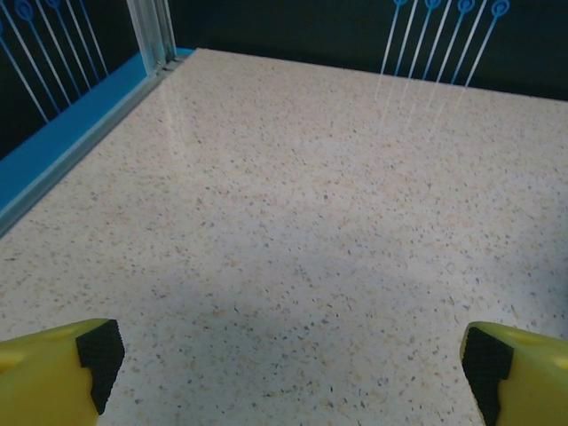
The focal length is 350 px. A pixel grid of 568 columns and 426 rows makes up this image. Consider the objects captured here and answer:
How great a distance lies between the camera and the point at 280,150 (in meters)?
0.330

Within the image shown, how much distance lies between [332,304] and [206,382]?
3.46 inches

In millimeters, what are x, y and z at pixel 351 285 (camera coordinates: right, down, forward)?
(45, 49, 232)

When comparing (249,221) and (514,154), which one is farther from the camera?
(514,154)

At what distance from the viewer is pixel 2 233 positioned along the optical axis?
0.251 m

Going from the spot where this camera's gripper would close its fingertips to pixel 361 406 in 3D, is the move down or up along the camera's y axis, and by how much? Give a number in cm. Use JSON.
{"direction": "down", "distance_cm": 6.9}

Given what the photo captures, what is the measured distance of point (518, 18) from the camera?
38.9 centimetres

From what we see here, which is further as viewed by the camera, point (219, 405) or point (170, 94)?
point (170, 94)

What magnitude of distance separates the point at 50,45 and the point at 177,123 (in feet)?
0.493

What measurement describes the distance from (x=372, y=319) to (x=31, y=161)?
1.117 feet

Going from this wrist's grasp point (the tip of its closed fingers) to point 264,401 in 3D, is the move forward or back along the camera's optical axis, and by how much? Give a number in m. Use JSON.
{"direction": "forward", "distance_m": 0.089}

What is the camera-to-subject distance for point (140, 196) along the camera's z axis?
28.2cm

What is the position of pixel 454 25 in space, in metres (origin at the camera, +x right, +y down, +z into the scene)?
(0.203, -0.223, 0.407)

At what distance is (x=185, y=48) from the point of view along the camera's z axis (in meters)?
0.505

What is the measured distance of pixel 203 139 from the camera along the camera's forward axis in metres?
0.337

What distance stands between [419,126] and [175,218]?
0.881 feet

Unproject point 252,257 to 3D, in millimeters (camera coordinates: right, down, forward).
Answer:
(-22, 32, 245)

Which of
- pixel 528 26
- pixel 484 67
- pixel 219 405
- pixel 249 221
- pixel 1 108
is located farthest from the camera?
pixel 484 67

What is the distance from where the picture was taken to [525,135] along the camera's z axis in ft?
1.198

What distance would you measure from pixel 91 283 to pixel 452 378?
229 mm

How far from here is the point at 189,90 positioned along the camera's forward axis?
1.322 feet

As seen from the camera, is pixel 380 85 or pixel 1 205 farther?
pixel 380 85

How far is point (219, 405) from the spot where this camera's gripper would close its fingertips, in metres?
0.116

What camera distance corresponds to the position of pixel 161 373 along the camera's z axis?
0.190 metres

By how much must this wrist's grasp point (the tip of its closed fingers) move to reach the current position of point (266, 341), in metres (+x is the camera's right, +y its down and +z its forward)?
(-0.012, 0.042, 0.112)

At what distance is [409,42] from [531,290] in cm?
33.2

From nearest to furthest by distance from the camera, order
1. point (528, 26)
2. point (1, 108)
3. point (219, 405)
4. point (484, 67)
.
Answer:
point (219, 405) < point (1, 108) < point (528, 26) < point (484, 67)
